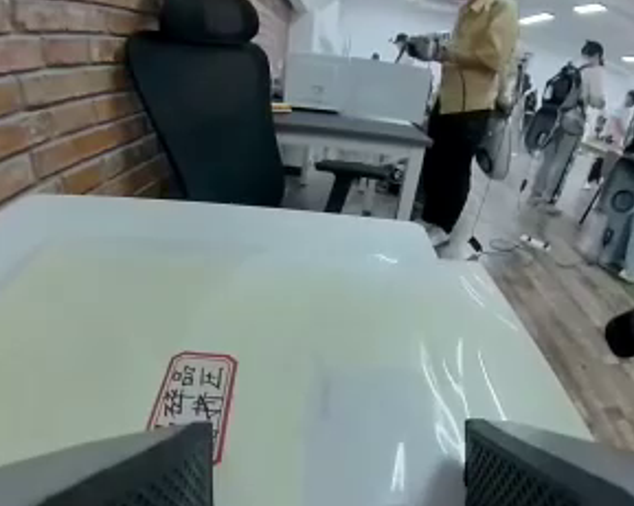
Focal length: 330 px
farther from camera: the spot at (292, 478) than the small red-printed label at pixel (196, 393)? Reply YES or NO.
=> NO
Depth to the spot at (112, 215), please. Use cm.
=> Depth: 39.0 cm.
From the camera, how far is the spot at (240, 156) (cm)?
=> Depth: 90.5 cm.
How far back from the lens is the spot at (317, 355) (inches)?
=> Close to 8.6 in.
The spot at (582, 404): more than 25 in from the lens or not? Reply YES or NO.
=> YES
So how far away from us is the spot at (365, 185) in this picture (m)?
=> Approximately 2.620 m.
